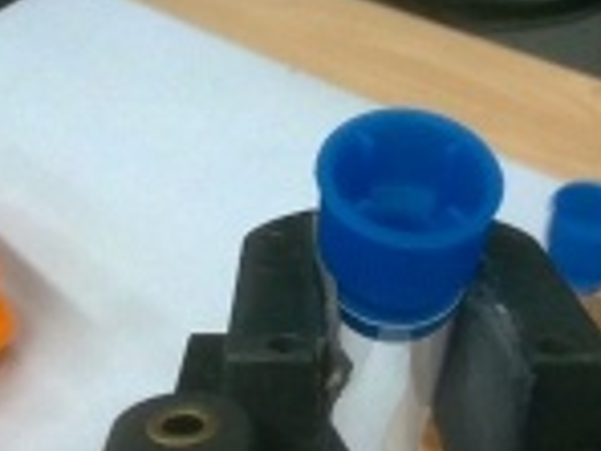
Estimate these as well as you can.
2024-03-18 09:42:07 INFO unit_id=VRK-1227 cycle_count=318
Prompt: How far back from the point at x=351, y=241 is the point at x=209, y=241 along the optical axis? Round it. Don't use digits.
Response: Thirty centimetres

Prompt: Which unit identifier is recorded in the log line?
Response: The recorded unit identifier is VRK-1227.

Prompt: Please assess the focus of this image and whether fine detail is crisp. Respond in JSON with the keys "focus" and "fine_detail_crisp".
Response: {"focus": "soft", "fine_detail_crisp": false}

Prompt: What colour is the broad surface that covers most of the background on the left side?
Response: White

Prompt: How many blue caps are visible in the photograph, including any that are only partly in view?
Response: Two blue caps

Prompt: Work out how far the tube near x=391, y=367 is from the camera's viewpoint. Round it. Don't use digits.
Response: Eight centimetres

